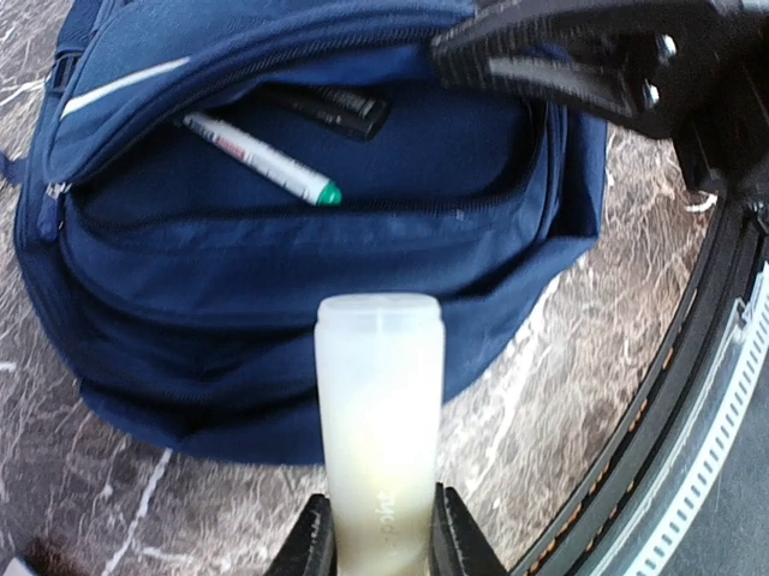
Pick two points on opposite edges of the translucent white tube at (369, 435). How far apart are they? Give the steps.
Real span ~ 2.3 cm
Edges: (322, 435), (439, 435)
Span in pixels = 439 - 322 = 117 px
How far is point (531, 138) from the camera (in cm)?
16.4
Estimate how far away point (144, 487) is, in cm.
19.2
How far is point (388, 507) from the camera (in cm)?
7.4
